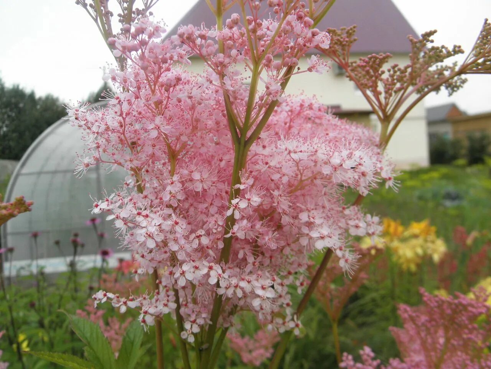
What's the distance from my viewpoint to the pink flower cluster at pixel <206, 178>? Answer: approx. 35.4 cm
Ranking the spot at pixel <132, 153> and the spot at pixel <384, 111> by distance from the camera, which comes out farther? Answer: the spot at pixel <384, 111>
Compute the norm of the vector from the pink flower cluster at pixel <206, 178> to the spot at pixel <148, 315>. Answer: approx. 10.6 cm
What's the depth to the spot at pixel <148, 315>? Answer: approx. 35.6 cm
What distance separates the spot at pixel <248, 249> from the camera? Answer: approx. 36.0 cm
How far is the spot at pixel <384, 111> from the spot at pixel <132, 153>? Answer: approx. 21.0 cm
